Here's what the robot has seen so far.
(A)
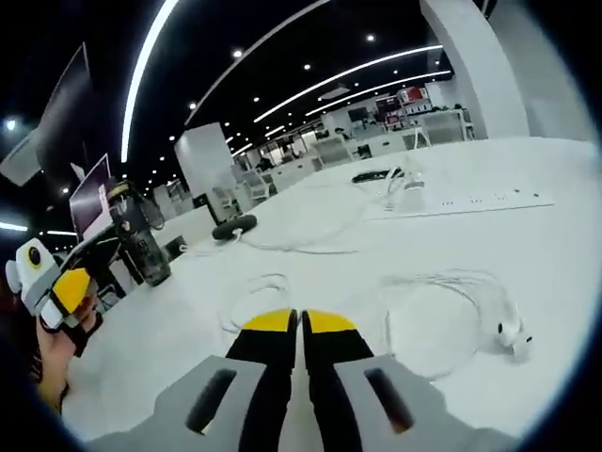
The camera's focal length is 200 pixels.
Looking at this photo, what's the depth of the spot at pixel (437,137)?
51.6 in.
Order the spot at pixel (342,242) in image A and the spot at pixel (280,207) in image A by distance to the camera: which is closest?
The spot at pixel (342,242) in image A.
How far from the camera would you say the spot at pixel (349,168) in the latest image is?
28.3 in.
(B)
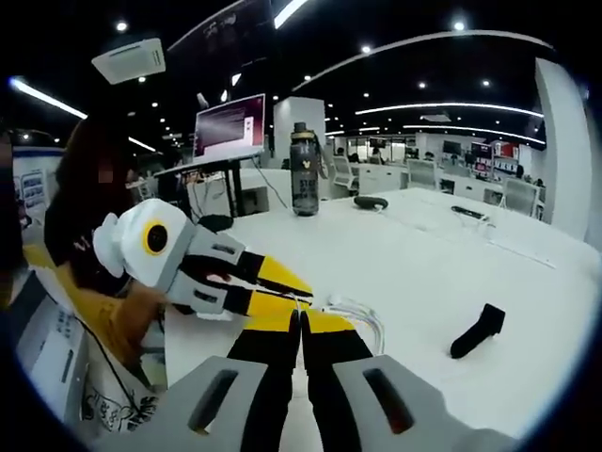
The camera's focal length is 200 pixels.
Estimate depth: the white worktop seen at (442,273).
9.2 in.
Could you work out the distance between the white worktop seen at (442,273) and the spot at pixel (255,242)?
13.3 in.
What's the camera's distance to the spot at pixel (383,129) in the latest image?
194.4 in.
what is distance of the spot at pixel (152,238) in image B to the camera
5.1 in.
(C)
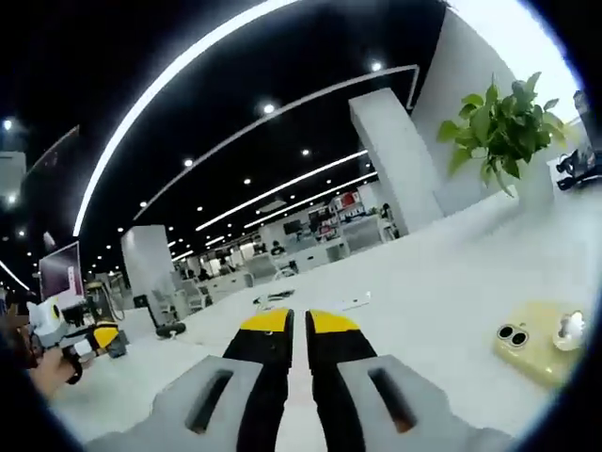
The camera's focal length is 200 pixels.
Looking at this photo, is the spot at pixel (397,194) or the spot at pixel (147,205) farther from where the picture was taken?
The spot at pixel (147,205).
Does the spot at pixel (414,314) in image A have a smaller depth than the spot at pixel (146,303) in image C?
Yes.
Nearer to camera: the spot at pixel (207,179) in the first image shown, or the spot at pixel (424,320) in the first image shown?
The spot at pixel (424,320) in the first image shown.
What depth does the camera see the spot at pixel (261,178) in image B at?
85.5 in.
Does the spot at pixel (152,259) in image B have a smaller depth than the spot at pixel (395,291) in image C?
Yes.
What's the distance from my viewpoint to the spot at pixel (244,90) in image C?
80.1 in.
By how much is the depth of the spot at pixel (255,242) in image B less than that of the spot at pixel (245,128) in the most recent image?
88.8 in.
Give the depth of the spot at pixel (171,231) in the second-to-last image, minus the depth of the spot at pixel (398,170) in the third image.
-81.7 in.
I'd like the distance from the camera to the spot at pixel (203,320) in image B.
7.0 in.
